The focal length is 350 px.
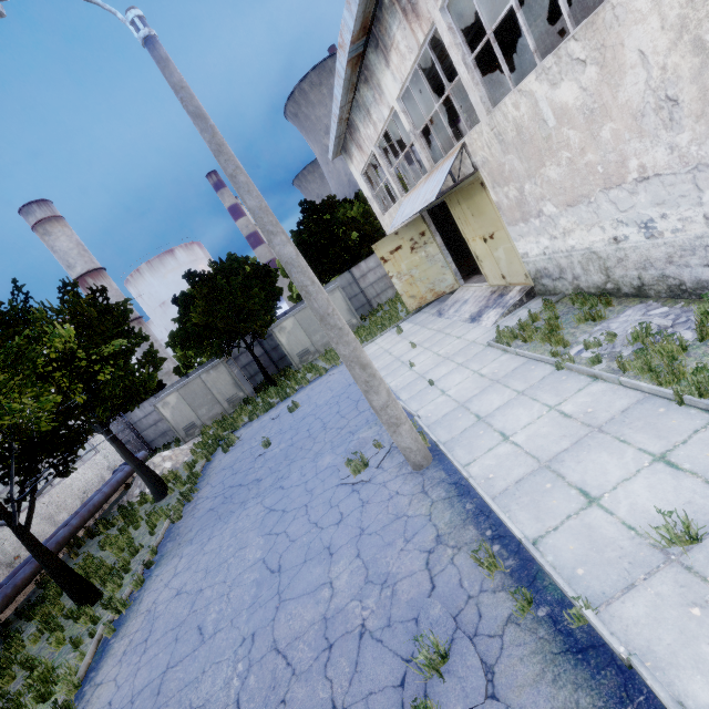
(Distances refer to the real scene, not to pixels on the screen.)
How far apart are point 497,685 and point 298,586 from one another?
3703mm

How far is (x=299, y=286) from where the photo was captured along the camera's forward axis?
625 centimetres

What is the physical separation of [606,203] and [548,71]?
2.85m

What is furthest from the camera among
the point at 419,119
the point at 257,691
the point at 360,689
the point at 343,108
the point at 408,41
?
the point at 419,119

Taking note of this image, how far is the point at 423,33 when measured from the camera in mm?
9383

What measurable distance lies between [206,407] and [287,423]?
11104 millimetres

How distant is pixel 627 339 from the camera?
6551 mm

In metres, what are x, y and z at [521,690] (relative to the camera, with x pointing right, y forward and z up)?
(1.58, 3.35, -3.18)

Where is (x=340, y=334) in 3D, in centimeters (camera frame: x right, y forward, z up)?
(-25, 644, 37)

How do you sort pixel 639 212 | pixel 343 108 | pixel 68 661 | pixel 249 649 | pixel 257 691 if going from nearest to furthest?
pixel 257 691 < pixel 249 649 < pixel 639 212 < pixel 68 661 < pixel 343 108

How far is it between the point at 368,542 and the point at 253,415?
1371 centimetres

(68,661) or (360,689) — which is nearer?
(360,689)

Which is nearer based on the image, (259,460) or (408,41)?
(408,41)

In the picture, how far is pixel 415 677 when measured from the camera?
12.9ft

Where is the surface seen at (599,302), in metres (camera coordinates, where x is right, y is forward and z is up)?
(6.00, 8.67, 1.26)

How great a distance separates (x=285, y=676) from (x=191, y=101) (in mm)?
8541

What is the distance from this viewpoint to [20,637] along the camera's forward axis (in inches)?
414

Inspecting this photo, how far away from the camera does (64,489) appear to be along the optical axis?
731 inches

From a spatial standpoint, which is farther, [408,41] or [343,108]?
[343,108]

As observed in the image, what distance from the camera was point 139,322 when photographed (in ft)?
224

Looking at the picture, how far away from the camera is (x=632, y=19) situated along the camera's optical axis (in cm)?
533

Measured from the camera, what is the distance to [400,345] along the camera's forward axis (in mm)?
15664

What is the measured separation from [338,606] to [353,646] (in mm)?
731
